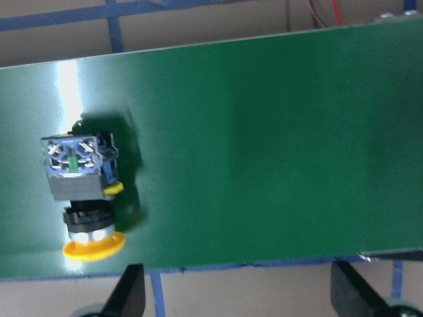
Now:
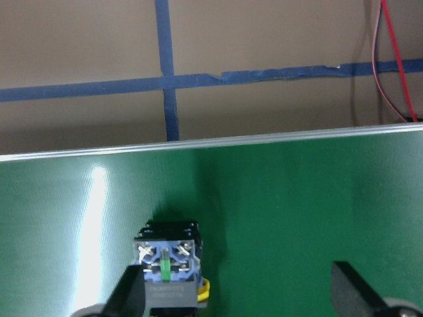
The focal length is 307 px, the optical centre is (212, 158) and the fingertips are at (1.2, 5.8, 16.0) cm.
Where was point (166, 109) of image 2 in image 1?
[111, 36]
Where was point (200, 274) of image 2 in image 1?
[112, 175]
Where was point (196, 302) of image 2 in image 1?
[102, 195]
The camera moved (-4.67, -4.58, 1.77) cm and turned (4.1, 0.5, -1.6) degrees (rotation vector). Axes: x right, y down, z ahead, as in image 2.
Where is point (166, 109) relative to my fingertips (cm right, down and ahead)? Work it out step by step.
Match in image 1: (111, 36)
Lens distortion: small
Without the rotation = (111, 36) rotated by (-4.1, -0.5, 1.6) degrees = (114, 58)
Parallax in x = 114 − 166 = -52 px
Pixels from centre = 114 − 212 = -98 px
Depth = (focal length × move right − pixels from centre × move ahead) / parallax = (307 × (-4.67) − (-98) × 1.77) / (-52) = (-1433.69 − (-173.46)) / (-52) = -1260.23 / (-52) = 24.2 cm
Right of the camera = (x − centre x) × depth / focal length = (166 − 212) × 24.2 / 307 = -3.6 cm
Down from the camera = (y − centre y) × depth / focal length = (109 − 158) × 24.2 / 307 = -3.9 cm
Offset = (right, down, depth) − fingertips = (-3.6, -3.9, 24.2) − (1.2, 5.8, 16.0) = (-4.8, -9.7, 8.2) cm
Between the fingers? no
